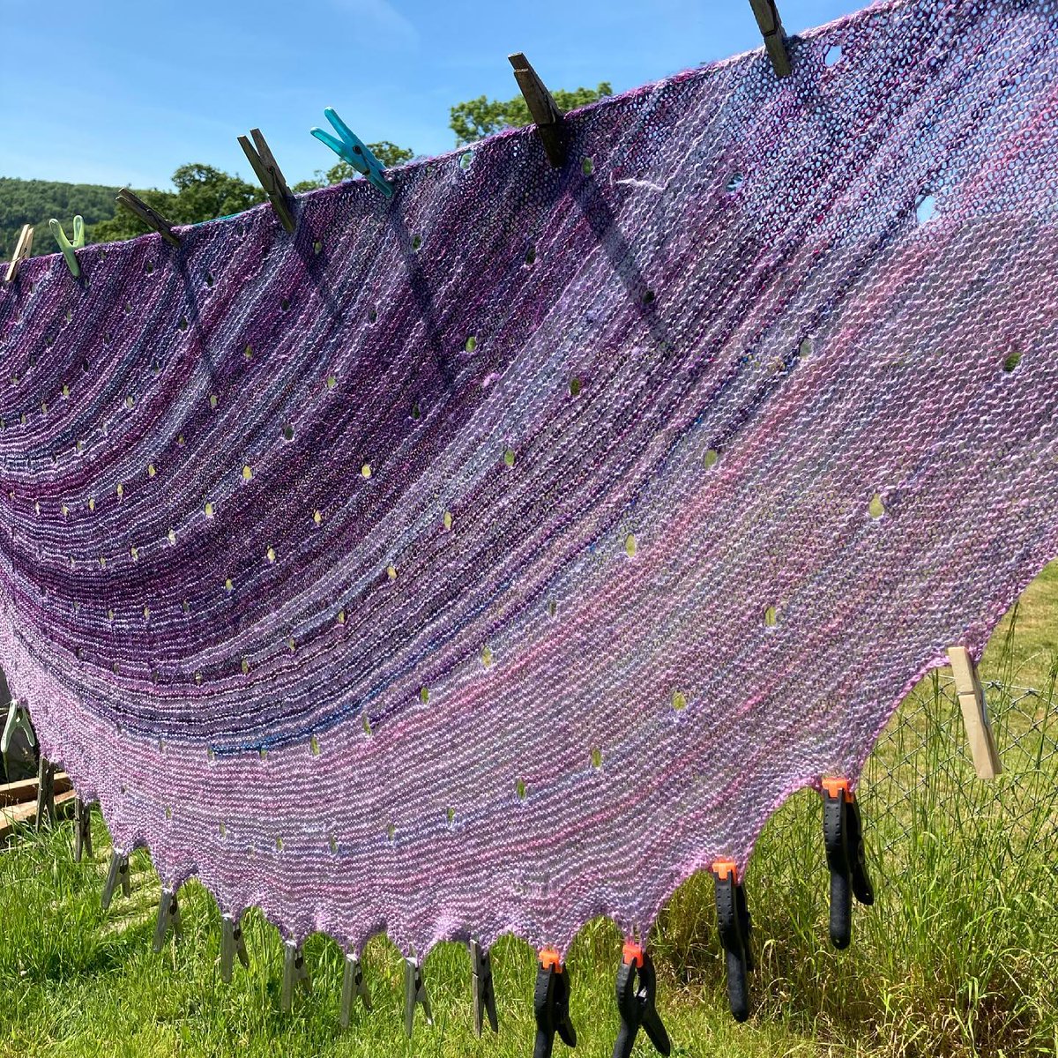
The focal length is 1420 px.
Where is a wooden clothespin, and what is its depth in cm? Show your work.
Pixel: (974, 713)
Opposite edges: (957, 646), (991, 778)
Apparent span = √((991 − 957)² + (778 − 646)²) = 136 px
Real span ≈ 7.4 cm
Distance from the camera = focal length × real span ÷ apparent span = 1420 × 7.4 ÷ 136 = 77.3 cm
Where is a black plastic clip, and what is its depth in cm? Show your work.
Pixel: (843, 857)
Opposite edges: (839, 778), (847, 946)
Apparent span = √((847 − 839)² + (946 − 778)²) = 168 px
Real span ≈ 9.7 cm
Distance from the camera = focal length × real span ÷ apparent span = 1420 × 9.7 ÷ 168 = 82.0 cm
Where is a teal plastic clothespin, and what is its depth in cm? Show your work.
Pixel: (353, 152)
Opposite edges: (324, 110), (392, 192)
Apparent span = √((392 − 324)² + (192 − 110)²) = 107 px
Real span ≈ 7.2 cm
Distance from the camera = focal length × real span ÷ apparent span = 1420 × 7.2 ÷ 107 = 95.6 cm
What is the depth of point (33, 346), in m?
1.264
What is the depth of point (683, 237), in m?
0.861
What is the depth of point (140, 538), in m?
1.191
